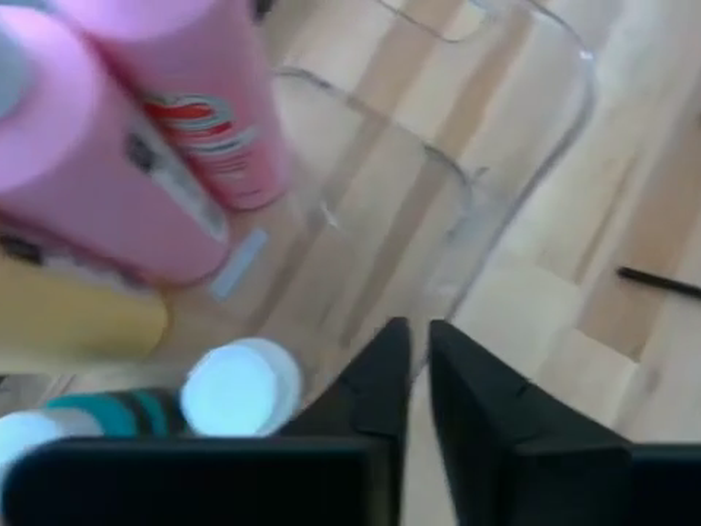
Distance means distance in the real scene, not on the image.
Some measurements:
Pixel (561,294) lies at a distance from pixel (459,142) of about 0.100 metres.
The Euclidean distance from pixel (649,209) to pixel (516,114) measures 0.091 metres.
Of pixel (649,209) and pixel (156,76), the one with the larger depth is pixel (649,209).
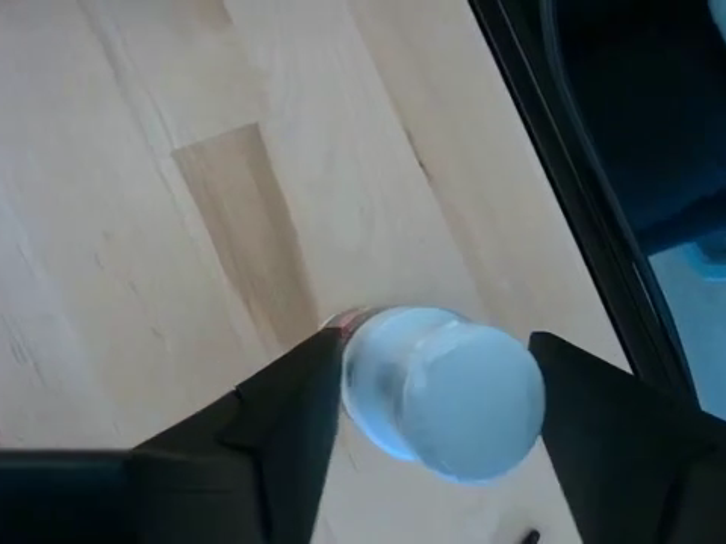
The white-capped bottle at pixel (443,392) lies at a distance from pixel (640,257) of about 0.167 metres.
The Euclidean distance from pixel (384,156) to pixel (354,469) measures 0.116 metres.
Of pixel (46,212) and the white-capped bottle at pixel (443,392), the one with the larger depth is pixel (46,212).
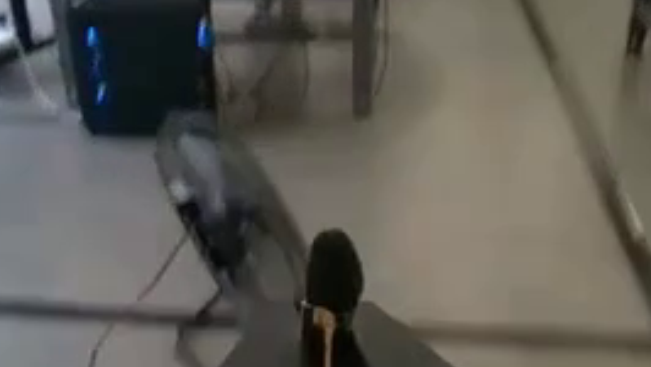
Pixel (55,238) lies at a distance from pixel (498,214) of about 1.312 metres.
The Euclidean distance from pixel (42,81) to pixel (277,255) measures 2.239 metres.
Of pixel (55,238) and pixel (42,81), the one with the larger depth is pixel (42,81).
